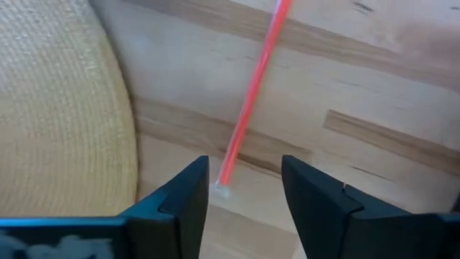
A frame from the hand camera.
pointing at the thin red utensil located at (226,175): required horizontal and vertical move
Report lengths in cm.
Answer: left: 1.2 cm / down: 3.1 cm
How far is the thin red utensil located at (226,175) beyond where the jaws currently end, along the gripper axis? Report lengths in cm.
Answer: about 4.4 cm
